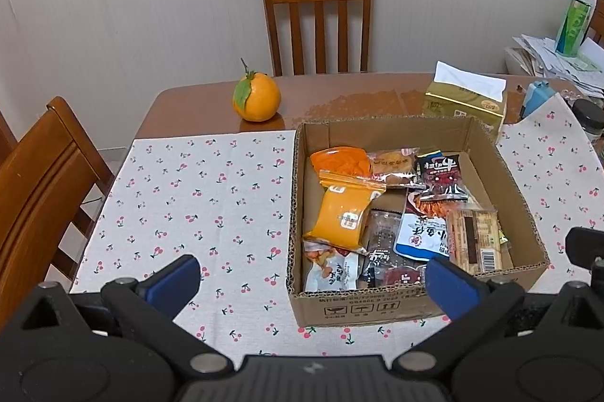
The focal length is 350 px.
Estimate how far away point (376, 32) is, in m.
1.273
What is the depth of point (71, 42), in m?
1.206
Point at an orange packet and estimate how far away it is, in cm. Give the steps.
Position in the image: (339, 225)
Opposite edges: (336, 247), (353, 177)
Span in the image = sqrt((353 - 336)^2 + (247 - 177)^2) = 72 px
Real span ≈ 7.6 cm
Distance from the camera = focal length * real span / span in the image = 350 * 7.6 / 72 = 36.9 cm
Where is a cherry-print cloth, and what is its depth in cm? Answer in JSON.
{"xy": [548, 153], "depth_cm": 50.0}
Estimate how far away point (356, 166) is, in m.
0.455
